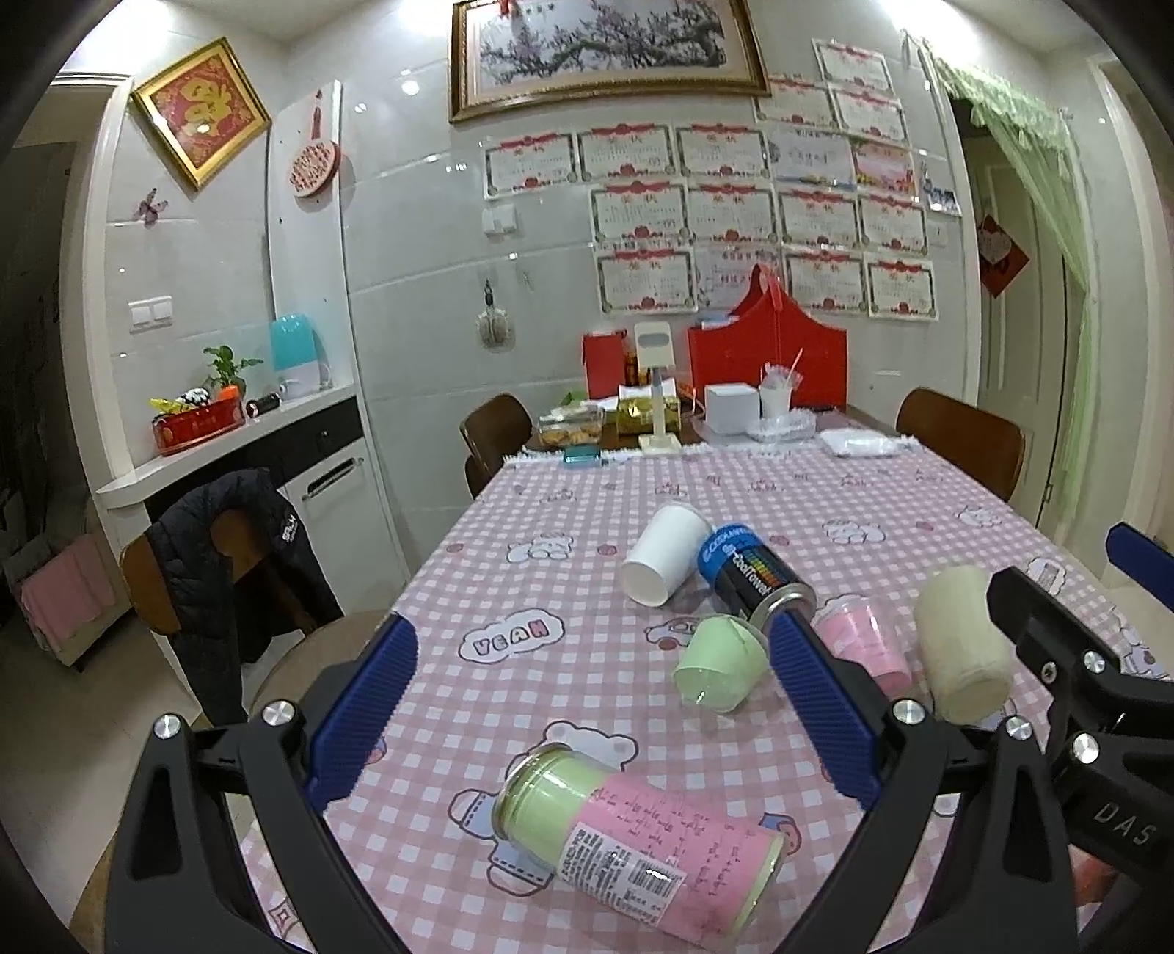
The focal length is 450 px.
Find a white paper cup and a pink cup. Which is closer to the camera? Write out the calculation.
White paper cup: pixel (665, 552), depth ~ 39.7 cm
Pink cup: pixel (866, 646), depth ~ 24.5 cm
Comparison: 24.5 < 39.7
Closer: pink cup
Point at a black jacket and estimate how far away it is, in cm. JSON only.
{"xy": [221, 565], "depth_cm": 65.1}
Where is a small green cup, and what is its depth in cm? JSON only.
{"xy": [715, 663], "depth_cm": 26.7}
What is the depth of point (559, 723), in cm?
28.8
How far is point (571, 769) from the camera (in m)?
0.189
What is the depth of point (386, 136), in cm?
101.7
